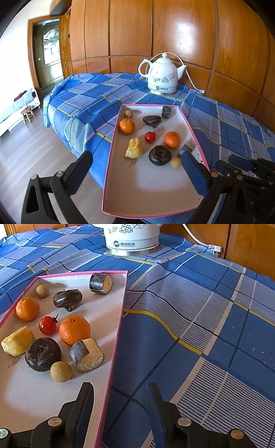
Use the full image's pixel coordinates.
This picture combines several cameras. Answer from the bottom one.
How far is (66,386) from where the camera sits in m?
0.186

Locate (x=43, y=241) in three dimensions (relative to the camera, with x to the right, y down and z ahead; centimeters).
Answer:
(-38.3, -40.0, 61.3)

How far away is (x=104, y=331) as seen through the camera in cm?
24.3

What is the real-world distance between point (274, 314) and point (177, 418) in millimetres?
344

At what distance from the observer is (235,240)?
0.417m

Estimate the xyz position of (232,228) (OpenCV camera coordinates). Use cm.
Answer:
(28.0, -30.4, 40.0)

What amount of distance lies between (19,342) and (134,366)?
0.504 feet

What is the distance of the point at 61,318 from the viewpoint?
26.4cm

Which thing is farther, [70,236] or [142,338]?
[70,236]

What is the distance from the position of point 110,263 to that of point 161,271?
0.122m

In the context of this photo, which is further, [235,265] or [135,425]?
[235,265]

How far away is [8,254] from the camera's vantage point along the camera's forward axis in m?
0.582

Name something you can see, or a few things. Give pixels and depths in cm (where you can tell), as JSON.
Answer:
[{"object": "cloth-covered table", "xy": [241, 339], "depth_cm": 24.6}, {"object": "pink-rimmed white tray", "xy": [114, 345]}]

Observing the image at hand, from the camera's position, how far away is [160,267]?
358 mm

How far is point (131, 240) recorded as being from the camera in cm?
39.9

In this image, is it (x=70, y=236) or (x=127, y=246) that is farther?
(x=70, y=236)

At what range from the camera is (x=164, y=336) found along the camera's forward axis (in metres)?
0.230

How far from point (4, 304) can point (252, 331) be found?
46.0cm
